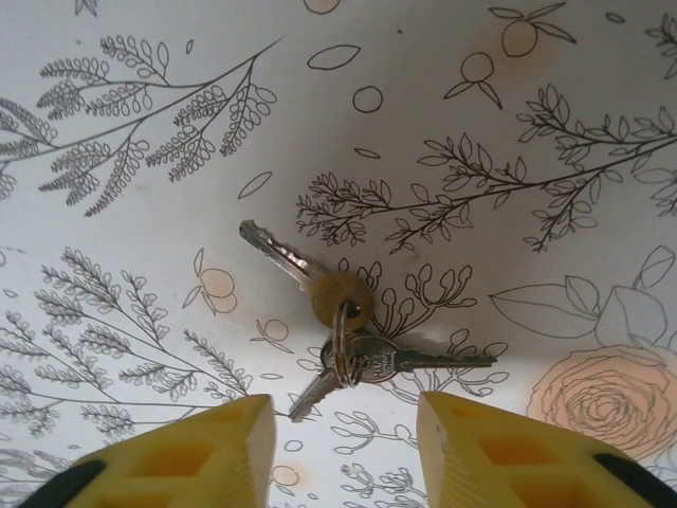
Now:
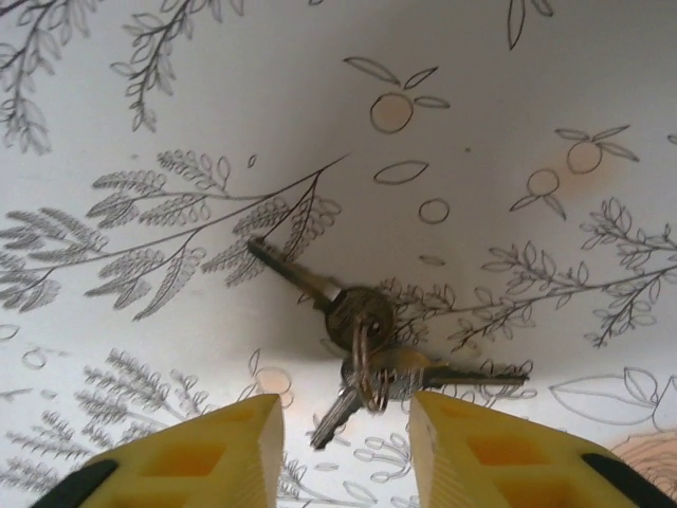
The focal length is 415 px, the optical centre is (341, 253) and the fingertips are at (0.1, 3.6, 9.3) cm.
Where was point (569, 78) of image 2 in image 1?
out of view
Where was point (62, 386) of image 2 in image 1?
[22, 286]
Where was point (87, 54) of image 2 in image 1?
out of view
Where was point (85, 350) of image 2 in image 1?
[41, 248]
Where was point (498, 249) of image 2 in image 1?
[434, 141]
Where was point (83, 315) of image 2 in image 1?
[38, 211]
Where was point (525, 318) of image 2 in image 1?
[462, 218]
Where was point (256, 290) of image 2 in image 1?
[198, 185]
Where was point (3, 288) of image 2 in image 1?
out of view
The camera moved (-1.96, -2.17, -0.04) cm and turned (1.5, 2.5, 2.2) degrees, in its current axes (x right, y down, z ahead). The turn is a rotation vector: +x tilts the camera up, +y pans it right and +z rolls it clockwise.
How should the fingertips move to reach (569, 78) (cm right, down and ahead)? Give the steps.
Match in image 1: out of view, so can't triangulate
Estimated depth ~ 7.9 cm
Right of the camera = (x - centre x) * depth / focal length = (569 - 341) * 7.9 / 415 = 4.3 cm
Down from the camera = (y - centre y) * depth / focal length = (78 - 253) * 7.9 / 415 = -3.3 cm
From the fingertips = (right, down, depth) - fingertips = (4.3, -3.3, 7.9) - (0.1, 3.6, 9.3) = (4.2, -6.9, -1.4) cm
If I closed now, would that point be between the fingertips? no
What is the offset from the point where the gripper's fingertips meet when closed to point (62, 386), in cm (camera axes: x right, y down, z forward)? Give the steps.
Match in image 1: (22, 286)
Lens distortion: small
With the camera's turn undone = (22, 286) rotated by (-1.5, -2.5, -2.2) degrees = (-7, 311)
Parallax in y = 311 - 386 = -75 px
Pixels from centre = 311 - 253 = 58 px
Depth = (focal length * move down - pixels from centre * move ahead) / parallax = (415 * (-2.17) - 58 * (-0.04)) / (-75) = (-900.55 - (-2.32)) / (-75) = -898.23 / (-75) = 12.0 cm
Right of the camera = (x - centre x) * depth / focal length = (62 - 341) * 12.0 / 415 = -8.1 cm
Down from the camera = (y - centre y) * depth / focal length = (386 - 253) * 12.0 / 415 = 3.8 cm
From the fingertips = (right, down, depth) - fingertips = (-8.1, 3.8, 12.0) - (0.1, 3.6, 9.3) = (-8.2, 0.2, 2.7) cm
If I closed now, would that point be between the fingertips? no
